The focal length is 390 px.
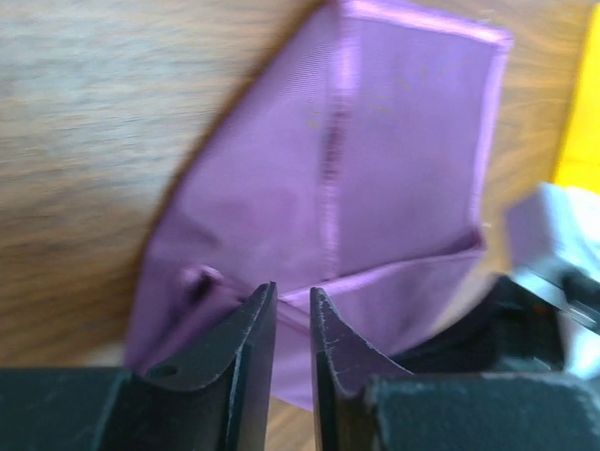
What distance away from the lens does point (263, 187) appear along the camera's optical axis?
169 millimetres

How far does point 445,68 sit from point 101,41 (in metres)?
0.201

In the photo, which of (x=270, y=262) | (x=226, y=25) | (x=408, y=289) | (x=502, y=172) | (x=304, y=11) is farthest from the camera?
(x=502, y=172)

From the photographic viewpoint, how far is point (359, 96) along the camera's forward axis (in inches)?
7.67

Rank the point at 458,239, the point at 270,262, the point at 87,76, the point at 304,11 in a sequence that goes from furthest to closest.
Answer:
the point at 458,239, the point at 270,262, the point at 304,11, the point at 87,76

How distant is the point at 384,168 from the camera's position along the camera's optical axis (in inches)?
8.95

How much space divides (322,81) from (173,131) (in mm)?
74

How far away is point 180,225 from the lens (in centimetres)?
14.6

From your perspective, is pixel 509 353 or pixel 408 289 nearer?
pixel 509 353

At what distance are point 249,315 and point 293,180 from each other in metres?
0.086

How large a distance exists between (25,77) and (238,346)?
90 mm

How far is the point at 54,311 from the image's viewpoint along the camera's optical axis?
0.124m

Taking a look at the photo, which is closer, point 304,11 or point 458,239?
point 304,11

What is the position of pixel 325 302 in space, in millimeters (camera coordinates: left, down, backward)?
(-8, 24, -122)

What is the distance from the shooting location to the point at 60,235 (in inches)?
4.72

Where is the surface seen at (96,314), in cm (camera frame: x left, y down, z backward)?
(6.9, 3.0, -13.3)

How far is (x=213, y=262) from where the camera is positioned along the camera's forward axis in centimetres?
16.0

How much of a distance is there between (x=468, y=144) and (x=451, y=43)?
81 mm

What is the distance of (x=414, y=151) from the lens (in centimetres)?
24.3

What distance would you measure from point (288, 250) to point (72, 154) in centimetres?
10.0

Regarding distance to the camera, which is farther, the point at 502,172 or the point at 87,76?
the point at 502,172

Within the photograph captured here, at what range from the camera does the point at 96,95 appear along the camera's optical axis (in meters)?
0.117

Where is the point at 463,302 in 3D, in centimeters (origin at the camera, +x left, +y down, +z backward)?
(-15.8, 7.4, -36.9)
